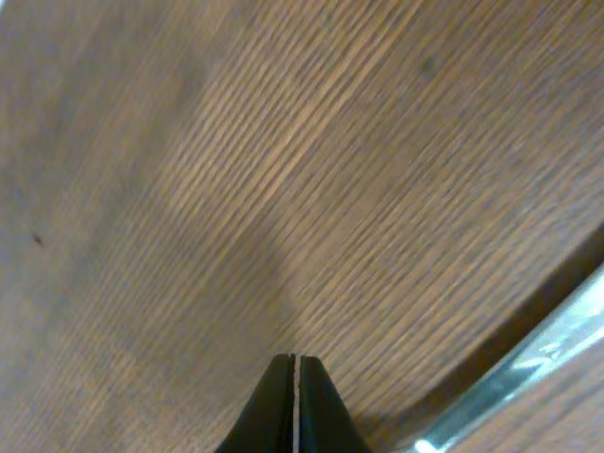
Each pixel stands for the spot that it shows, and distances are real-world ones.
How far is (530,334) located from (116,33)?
0.562 ft

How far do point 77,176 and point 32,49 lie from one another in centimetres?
5.8

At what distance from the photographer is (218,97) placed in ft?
0.46

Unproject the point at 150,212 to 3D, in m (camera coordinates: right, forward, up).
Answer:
(-0.056, 0.149, 0.005)

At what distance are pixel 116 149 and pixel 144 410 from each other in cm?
10.0

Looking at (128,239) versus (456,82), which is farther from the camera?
(128,239)

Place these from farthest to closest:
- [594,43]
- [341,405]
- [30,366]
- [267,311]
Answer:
[30,366] > [267,311] > [594,43] > [341,405]

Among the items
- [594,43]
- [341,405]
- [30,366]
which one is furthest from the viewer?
[30,366]

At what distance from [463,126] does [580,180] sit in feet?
0.11

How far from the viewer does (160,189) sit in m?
0.15

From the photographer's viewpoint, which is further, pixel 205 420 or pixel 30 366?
pixel 30 366

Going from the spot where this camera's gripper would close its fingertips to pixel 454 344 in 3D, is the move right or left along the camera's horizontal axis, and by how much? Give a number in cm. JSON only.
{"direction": "right", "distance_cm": 4.6}

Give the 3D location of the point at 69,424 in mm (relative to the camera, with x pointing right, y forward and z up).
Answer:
(-96, 165, -82)

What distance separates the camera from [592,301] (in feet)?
0.35

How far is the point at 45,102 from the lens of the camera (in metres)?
0.16

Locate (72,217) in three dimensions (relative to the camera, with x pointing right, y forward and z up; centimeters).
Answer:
(-9.2, 16.1, 0.4)

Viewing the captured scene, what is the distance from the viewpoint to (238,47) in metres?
0.14

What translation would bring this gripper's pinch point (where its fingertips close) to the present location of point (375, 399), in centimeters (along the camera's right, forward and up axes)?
(2.5, 3.1, -1.9)

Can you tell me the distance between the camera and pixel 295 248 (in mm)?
132

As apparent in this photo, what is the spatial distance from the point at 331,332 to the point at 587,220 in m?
0.08

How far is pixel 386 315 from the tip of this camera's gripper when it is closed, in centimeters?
4.1

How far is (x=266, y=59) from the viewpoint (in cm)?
13.3

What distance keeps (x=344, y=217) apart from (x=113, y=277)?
0.09m

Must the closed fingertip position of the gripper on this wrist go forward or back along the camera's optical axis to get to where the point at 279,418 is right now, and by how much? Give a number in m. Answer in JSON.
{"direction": "back", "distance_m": 0.030}

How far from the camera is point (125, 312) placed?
0.15m

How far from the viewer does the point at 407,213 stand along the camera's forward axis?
0.12 metres

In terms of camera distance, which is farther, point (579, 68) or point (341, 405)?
point (579, 68)
